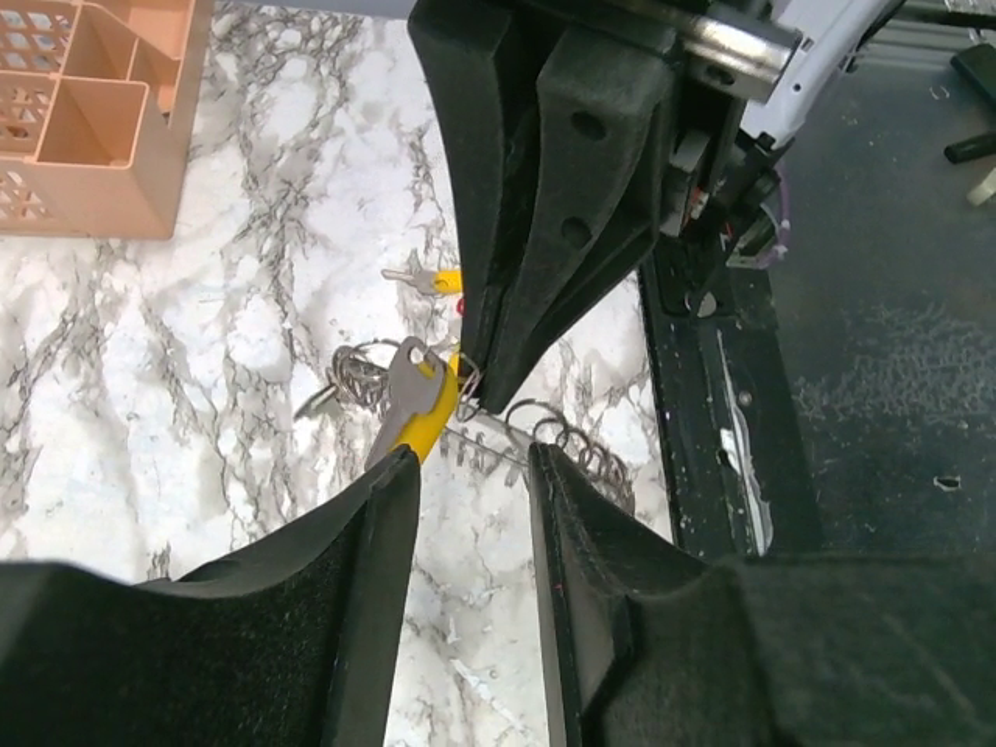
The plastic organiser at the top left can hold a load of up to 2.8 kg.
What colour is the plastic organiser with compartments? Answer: The organiser is a peachy orange.
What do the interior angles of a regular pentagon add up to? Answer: The interior angles of a regular pentagon add up to 540 degrees.
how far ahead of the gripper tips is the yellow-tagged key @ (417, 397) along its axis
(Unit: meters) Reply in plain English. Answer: The fingertips would come level with the yellow-tagged key @ (417, 397) after a forward move of 0.042 metres.
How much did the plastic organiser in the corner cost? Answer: Can't tell from the photo.
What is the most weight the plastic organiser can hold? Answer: The plastic organiser can hold up to 2.8 kg.
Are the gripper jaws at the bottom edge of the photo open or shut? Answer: Open
